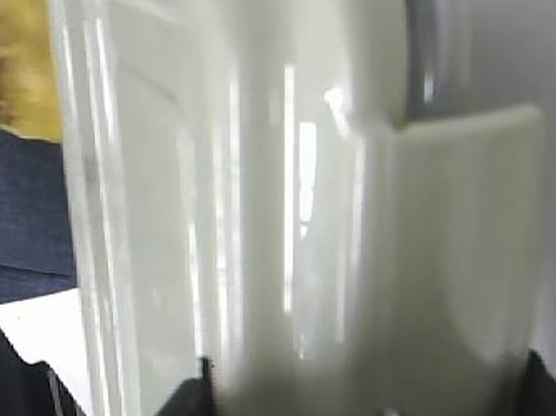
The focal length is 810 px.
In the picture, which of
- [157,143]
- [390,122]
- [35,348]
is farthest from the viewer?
[35,348]

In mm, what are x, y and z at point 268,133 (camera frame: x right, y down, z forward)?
(-1, -9, 95)

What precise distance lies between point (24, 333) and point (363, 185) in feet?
1.485

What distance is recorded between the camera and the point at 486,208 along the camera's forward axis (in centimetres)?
8.6

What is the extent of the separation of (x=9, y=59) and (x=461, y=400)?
0.168m

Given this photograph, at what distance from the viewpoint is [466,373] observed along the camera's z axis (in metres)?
0.094

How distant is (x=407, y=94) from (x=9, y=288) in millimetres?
293

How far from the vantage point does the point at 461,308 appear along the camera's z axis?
90 millimetres

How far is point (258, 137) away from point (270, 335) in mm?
24

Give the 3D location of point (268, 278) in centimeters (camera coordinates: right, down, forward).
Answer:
(-0.1, 0.9, 9.9)

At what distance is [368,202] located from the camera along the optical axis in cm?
8.5

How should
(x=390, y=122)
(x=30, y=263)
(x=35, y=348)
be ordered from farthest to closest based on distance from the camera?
(x=35, y=348)
(x=30, y=263)
(x=390, y=122)

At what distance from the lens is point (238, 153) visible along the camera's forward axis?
98 millimetres

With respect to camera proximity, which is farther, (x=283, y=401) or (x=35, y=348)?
(x=35, y=348)

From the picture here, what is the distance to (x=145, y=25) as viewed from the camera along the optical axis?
0.125 m

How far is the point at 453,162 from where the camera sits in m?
0.083

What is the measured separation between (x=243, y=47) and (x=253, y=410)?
0.045 meters

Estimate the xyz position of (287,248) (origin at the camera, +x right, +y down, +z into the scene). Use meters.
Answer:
(0.001, 0.005, 0.096)

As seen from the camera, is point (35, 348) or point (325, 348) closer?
point (325, 348)

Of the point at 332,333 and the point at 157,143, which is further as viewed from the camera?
the point at 157,143

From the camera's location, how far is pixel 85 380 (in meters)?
0.408

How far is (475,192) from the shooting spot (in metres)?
0.085
